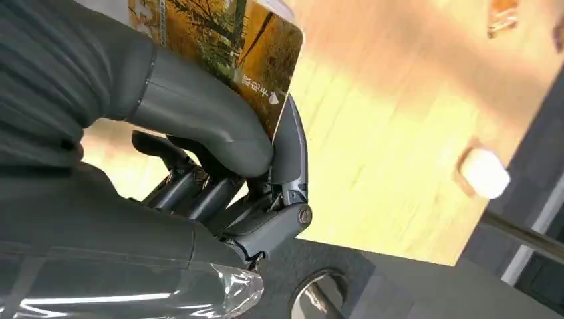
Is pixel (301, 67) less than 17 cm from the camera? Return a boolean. false
